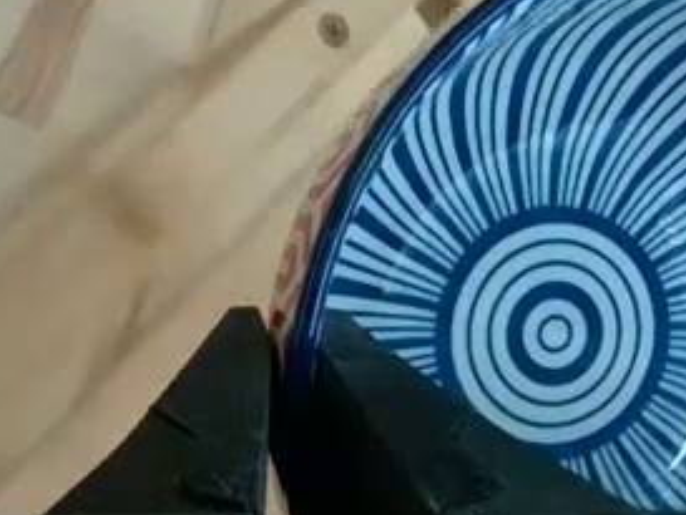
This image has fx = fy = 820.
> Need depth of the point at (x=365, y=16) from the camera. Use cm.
21.5 centimetres
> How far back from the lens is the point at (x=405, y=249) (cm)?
13.5 centimetres
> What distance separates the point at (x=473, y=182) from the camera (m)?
0.138 metres
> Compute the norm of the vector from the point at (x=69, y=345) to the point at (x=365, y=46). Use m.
0.186 metres
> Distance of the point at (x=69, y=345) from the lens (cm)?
32.6 centimetres
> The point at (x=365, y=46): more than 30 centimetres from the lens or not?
nope
